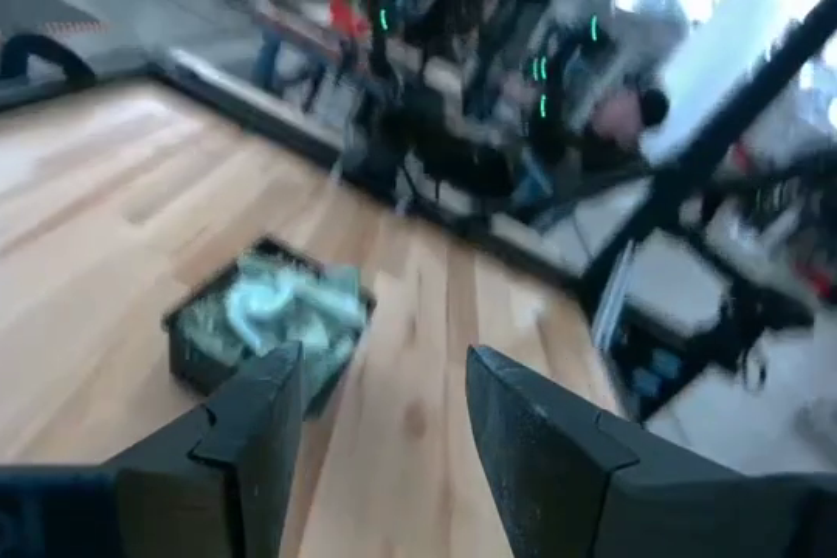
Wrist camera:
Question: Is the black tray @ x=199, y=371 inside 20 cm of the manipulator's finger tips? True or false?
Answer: False

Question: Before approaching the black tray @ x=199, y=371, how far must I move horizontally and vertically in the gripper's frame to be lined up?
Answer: Left 10.5 cm, down 10.7 cm

